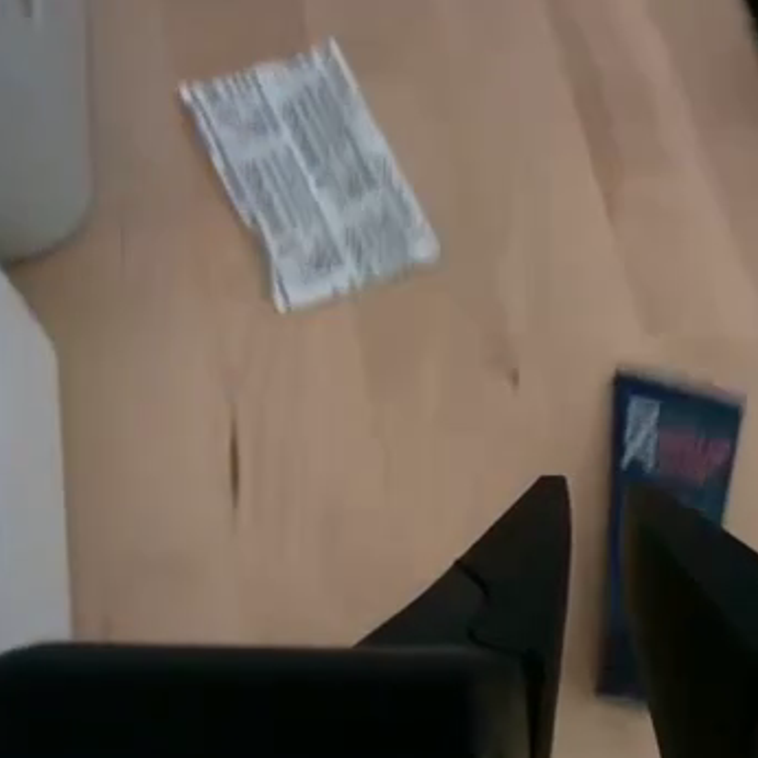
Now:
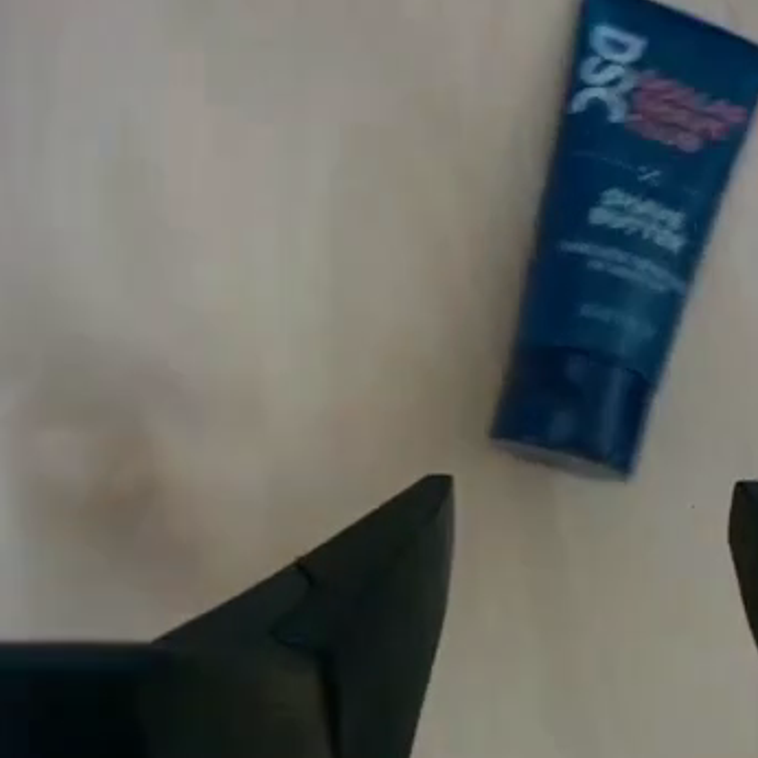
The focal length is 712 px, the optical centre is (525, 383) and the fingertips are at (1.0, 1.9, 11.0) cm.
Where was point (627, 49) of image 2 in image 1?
[648, 420]
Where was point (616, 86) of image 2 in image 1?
[646, 446]
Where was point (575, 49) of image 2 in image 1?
[615, 424]
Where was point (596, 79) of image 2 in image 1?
[633, 444]
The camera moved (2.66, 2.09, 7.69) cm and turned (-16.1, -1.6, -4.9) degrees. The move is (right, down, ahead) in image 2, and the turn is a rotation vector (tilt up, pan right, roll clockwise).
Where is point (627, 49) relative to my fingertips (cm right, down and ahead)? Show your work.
Same point in image 1: (648, 420)
Lens distortion: small
Without the rotation = (648, 420) rotated by (16.1, 1.6, 4.9) degrees = (677, 229)
Disparity in y = 229 - 49 = 180 px
Pixels from centre = 229 - 383 = -154 px
Depth = (focal length * move down - pixels from centre * move ahead) / disparity = (712 * 2.09 - (-154) * 7.69) / 180 = (1488.08 - (-1184.26)) / 180 = 2672.34 / 180 = 14.8 cm
Right of the camera = (x - centre x) * depth / focal length = (627 - 525) * 14.8 / 712 = 2.1 cm
Down from the camera = (y - centre y) * depth / focal length = (49 - 383) * 14.8 / 712 = -6.9 cm
From the fingertips = (right, down, depth) - fingertips = (2.1, -6.9, 14.8) - (1.0, 1.9, 11.0) = (1.1, -8.8, 3.8) cm
Between the fingers? no
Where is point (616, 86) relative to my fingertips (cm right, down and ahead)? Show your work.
Same point in image 1: (646, 446)
Lens distortion: small
Without the rotation = (646, 446) rotated by (16.1, 1.6, 4.9) degrees = (671, 255)
Disparity in y = 255 - 86 = 169 px
Pixels from centre = 255 - 383 = -128 px
Depth = (focal length * move down - pixels from centre * move ahead) / disparity = (712 * 2.09 - (-128) * 7.69) / 169 = (1488.08 - (-984.32)) / 169 = 2472.4 / 169 = 14.6 cm
Right of the camera = (x - centre x) * depth / focal length = (616 - 525) * 14.6 / 712 = 1.9 cm
Down from the camera = (y - centre y) * depth / focal length = (86 - 383) * 14.6 / 712 = -6.1 cm
From the fingertips = (right, down, depth) - fingertips = (1.9, -6.1, 14.6) - (1.0, 1.9, 11.0) = (0.9, -8.0, 3.6) cm
Between the fingers? no
